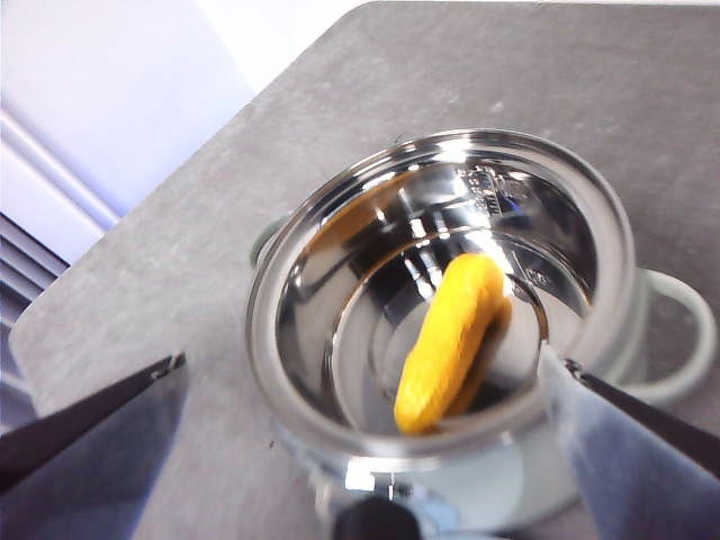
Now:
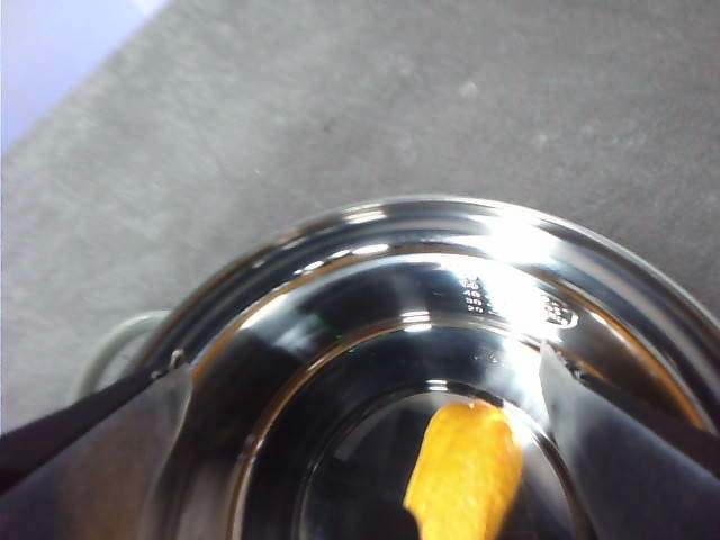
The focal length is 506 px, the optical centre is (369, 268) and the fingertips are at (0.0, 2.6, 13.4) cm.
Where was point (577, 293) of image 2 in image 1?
[512, 166]
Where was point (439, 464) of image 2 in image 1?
[452, 275]
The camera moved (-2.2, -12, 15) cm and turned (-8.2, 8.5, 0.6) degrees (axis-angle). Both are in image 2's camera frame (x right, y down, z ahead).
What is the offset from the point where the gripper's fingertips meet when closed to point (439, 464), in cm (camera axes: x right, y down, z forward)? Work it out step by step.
Match in image 1: (452, 275)
Lens distortion: small
Without the rotation = (452, 275) rotated by (8.2, -8.5, -0.6) degrees = (376, 202)
Parallax in y = 202 − 464 = -262 px
Pixels from centre = 202 − 268 = -66 px
Depth = (focal length × move down − pixels from centre × move ahead) ÷ parallax = (506 × (-12) − (-66) × 15) ÷ (-262) = (-6072 − (-990)) ÷ (-262) = -5082 ÷ (-262) = 19.4 cm
Right of the camera = (x − centre x) × depth ÷ focal length = (439 − 369) × 19.4 ÷ 506 = 2.7 cm
Down from the camera = (y − centre y) × depth ÷ focal length = (464 − 268) × 19.4 ÷ 506 = 7.5 cm
Offset = (right, down, depth) − fingertips = (2.7, 7.5, 19.4) − (0.0, 2.6, 13.4) = (2.7, 4.9, 6.0) cm
Would the fingertips close on that exact spot? no
